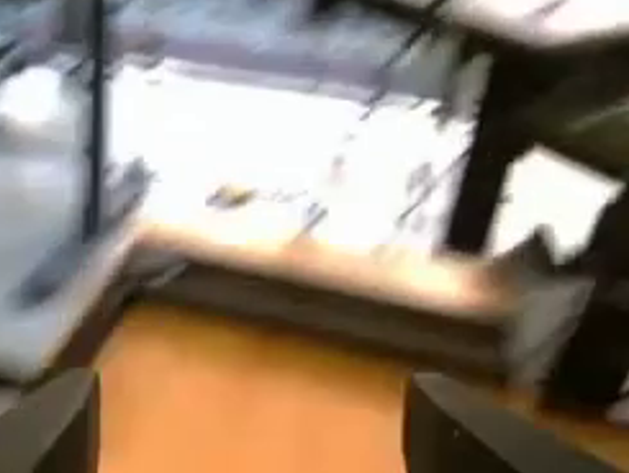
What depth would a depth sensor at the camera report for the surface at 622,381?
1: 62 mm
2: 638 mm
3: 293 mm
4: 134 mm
2: 638 mm
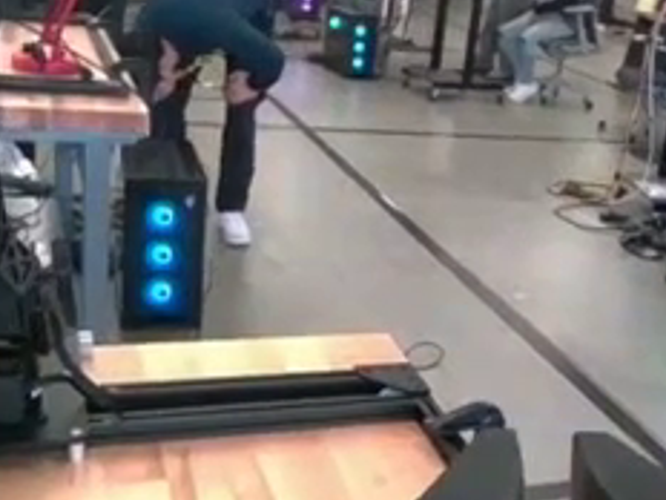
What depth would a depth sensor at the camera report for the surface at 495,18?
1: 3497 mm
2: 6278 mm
2: 6278 mm
